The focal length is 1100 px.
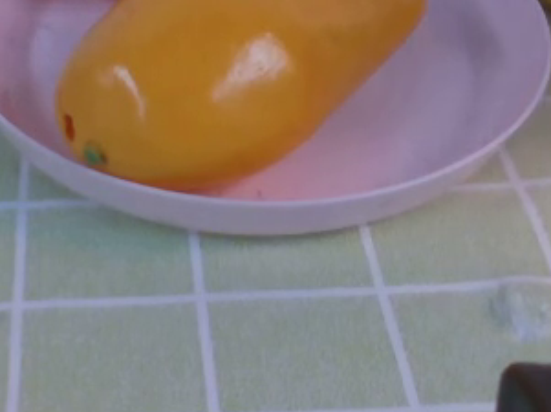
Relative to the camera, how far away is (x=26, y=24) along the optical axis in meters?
0.38

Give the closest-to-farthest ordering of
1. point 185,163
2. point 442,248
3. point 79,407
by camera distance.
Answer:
1. point 79,407
2. point 185,163
3. point 442,248

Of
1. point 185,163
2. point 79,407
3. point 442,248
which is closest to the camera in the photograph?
point 79,407

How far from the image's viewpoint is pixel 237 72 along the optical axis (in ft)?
0.95

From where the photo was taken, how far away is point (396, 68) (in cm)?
37.4

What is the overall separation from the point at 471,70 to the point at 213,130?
0.393 ft

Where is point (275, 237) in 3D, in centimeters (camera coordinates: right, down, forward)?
(0.0, 0.9, 31.1)

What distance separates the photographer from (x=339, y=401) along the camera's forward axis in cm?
27.0

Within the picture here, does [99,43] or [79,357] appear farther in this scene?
[99,43]

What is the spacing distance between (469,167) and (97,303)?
0.360ft

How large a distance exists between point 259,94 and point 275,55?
0.01 metres

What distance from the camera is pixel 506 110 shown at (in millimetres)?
347

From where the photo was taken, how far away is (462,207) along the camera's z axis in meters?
0.33

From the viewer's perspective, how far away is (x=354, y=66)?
31.8cm

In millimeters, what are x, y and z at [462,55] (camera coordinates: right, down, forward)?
(62, -50, 380)

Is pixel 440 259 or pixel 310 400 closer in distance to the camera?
pixel 310 400

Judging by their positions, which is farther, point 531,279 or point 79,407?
point 531,279

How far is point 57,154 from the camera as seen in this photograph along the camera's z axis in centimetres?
29.8

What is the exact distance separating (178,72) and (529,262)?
109mm

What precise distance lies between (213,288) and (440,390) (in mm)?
64

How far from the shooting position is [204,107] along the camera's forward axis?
11.27 inches

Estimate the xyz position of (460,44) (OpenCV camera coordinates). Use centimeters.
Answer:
(6.2, -5.5, 38.5)

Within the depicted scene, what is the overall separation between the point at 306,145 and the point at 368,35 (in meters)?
0.04
